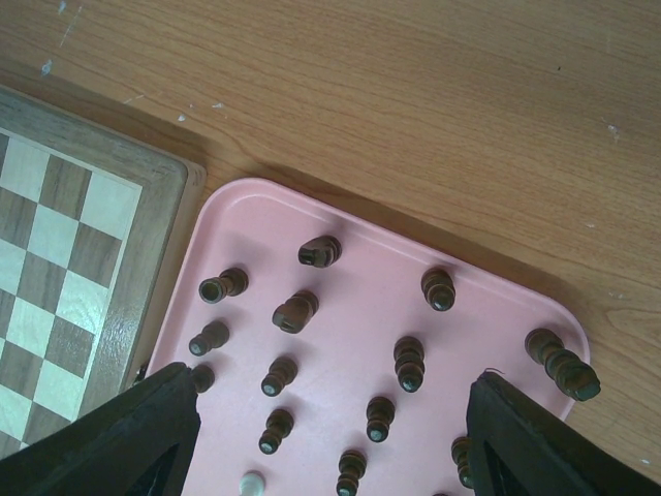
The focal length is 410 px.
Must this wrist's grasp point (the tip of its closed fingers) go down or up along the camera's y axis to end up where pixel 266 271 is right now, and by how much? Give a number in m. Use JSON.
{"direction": "up", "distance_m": 0.020}

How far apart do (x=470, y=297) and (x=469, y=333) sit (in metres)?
0.02

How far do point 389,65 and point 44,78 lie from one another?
0.22 metres

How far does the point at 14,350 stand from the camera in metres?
0.25

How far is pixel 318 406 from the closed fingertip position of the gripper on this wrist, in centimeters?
15.7

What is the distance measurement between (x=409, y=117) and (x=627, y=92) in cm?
10.4

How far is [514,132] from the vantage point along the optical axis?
20.6cm

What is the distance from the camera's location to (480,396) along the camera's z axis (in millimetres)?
86

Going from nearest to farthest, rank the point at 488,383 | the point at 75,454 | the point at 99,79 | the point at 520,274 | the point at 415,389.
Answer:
the point at 75,454 < the point at 488,383 < the point at 415,389 < the point at 520,274 < the point at 99,79

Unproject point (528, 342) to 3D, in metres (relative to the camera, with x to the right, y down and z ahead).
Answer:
(0.102, 0.049, 0.208)

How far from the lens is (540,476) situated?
0.06 meters

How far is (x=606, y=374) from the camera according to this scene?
0.21 meters

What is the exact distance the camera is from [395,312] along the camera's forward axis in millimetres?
225

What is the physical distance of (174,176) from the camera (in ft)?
0.72

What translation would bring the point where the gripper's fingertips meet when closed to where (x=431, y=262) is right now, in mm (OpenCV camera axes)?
(53, -25, 121)

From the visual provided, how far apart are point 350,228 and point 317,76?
8.6 centimetres

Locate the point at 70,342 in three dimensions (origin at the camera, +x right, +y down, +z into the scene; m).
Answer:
(-0.159, 0.058, 0.245)

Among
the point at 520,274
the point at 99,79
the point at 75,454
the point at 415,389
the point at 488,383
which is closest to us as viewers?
the point at 75,454

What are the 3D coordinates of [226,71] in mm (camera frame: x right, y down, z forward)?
(-60, -101, 233)

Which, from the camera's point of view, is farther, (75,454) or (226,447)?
(226,447)

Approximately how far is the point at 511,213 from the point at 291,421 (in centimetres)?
17.3

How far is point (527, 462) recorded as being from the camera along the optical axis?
6.6 centimetres

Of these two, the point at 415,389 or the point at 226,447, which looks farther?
the point at 226,447

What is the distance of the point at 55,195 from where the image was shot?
0.23m

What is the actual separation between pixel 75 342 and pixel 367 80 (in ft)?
0.76

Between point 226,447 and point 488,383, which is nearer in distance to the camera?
point 488,383

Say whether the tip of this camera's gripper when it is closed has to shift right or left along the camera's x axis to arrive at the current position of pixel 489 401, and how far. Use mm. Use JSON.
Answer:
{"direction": "right", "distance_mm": 31}
